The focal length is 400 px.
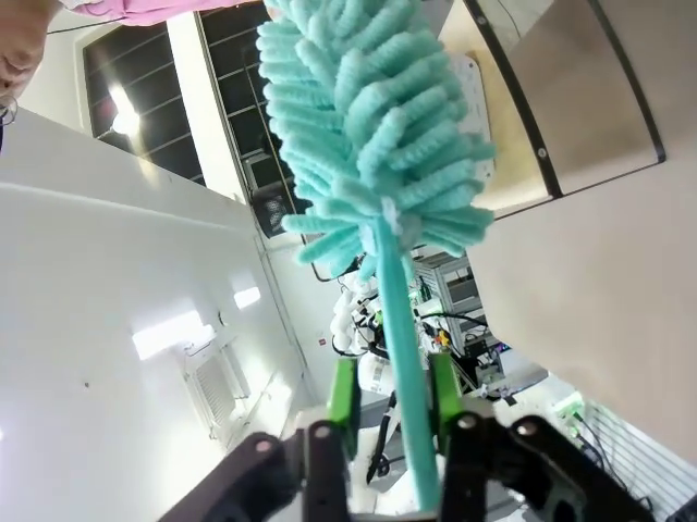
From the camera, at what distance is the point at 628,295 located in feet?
1.371

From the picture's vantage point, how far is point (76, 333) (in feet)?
6.317

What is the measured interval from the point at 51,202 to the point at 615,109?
2.728 meters

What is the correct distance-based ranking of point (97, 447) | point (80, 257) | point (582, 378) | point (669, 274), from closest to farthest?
1. point (669, 274)
2. point (582, 378)
3. point (97, 447)
4. point (80, 257)

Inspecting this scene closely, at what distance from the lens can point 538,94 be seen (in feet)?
1.512

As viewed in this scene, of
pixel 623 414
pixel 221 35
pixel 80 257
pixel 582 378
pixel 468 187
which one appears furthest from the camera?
pixel 221 35

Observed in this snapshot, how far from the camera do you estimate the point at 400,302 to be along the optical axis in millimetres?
129

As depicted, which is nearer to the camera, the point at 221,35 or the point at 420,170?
the point at 420,170

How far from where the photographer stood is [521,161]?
0.994ft

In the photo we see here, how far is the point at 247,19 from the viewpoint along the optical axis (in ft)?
14.667

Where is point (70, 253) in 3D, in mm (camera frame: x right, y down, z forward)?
(-1687, -110, 2085)

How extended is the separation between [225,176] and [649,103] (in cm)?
493.6

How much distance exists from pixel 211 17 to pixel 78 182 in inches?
137.35

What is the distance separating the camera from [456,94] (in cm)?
13.4

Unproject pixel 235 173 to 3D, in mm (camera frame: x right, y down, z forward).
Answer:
(-1308, -1236, 4774)

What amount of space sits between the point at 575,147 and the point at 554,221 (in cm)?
15.2

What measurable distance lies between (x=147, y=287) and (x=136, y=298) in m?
0.208

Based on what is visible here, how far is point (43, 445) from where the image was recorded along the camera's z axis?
1.352 meters

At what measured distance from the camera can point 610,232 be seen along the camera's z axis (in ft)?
1.384

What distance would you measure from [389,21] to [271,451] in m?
0.152

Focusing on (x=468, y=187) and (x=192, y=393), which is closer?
(x=468, y=187)

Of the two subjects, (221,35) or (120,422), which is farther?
(221,35)

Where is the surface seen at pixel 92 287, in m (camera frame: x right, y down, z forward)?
(-1.586, 0.104, 2.200)
